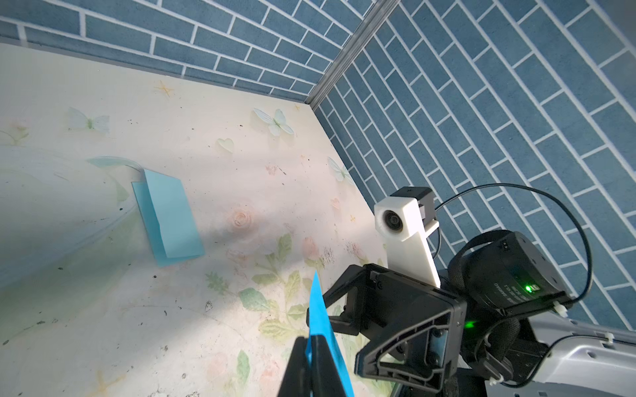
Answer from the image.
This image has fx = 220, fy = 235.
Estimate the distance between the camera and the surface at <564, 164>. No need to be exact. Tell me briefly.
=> 44 cm.
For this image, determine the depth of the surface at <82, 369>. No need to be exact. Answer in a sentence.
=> Its depth is about 21 cm.
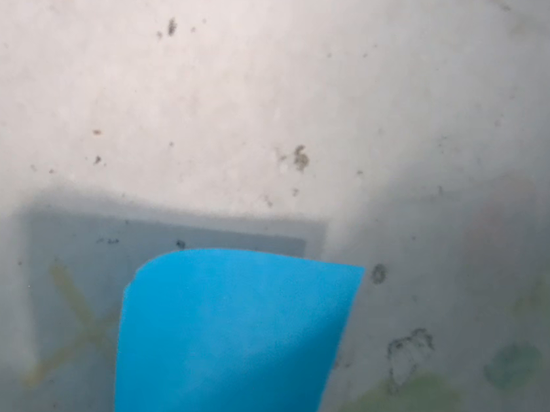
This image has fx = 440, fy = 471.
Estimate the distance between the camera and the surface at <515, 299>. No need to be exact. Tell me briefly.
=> 15 cm.
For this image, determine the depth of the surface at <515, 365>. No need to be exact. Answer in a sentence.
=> Its depth is about 15 cm.
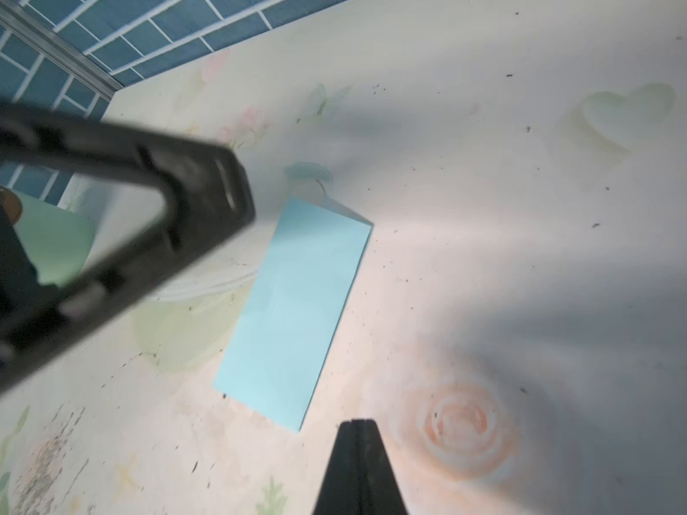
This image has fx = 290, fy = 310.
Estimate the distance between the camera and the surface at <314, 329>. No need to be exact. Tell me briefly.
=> 18 cm.
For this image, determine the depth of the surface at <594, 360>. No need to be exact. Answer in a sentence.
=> Its depth is about 11 cm.
